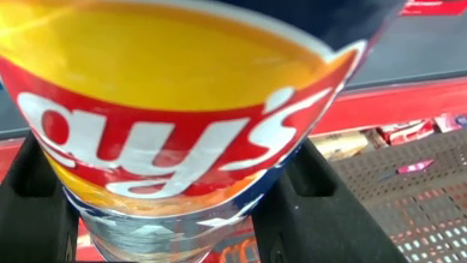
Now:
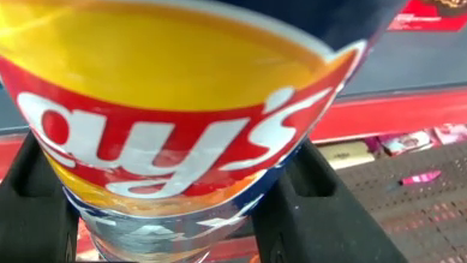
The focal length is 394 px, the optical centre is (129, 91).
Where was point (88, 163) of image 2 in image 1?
on the gripper
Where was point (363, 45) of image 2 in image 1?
on the gripper
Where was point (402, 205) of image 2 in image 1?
[393, 193]
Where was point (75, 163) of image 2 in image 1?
on the gripper
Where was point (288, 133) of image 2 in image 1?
on the gripper
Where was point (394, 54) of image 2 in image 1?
[392, 42]
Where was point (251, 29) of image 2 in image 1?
on the gripper
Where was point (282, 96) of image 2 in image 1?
on the gripper
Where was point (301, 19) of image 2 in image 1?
on the gripper
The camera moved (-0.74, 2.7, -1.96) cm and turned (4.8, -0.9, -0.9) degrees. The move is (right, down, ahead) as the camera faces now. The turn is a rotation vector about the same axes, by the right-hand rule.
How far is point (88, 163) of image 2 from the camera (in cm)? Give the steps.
Same point in image 1: it moves with the camera, so can't triangulate
Estimated depth ≈ 6.3 cm
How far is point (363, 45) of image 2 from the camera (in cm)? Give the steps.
Same point in image 1: it moves with the camera, so can't triangulate
Estimated depth ≈ 4.7 cm
